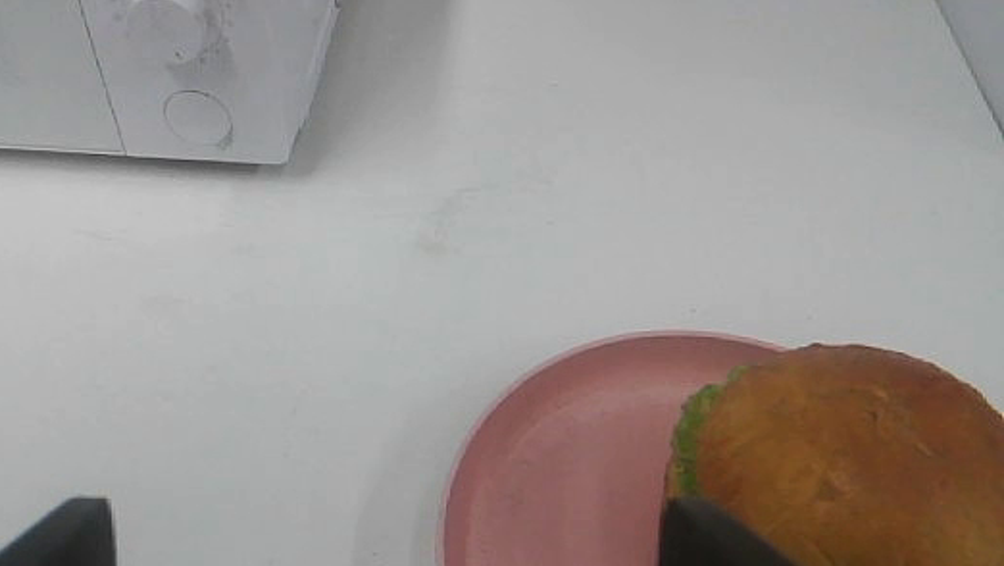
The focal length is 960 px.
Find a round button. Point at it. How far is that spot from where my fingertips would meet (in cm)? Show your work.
Where the fingertips would meet: at (390, 563), depth ≈ 12.0 cm
Round button: at (199, 118), depth ≈ 51.2 cm
Ahead = object depth - fingertip depth = 51.2 - 12.0 = 39.2 cm
Right of the fingertips ≈ -10.1 cm
Down from the fingertips ≈ -13.5 cm
Total distance = √(ahead² + right² + down²) = √(39.2² + (-10.1)² + (-13.5)²) = 42.7 cm
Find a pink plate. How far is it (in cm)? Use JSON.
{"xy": [549, 534], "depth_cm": 37.8}
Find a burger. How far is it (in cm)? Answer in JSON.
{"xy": [856, 455], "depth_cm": 27.0}
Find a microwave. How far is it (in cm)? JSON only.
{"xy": [108, 22], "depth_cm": 47.4}
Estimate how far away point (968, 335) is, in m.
0.45
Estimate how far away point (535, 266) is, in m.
0.49
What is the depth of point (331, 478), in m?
0.41
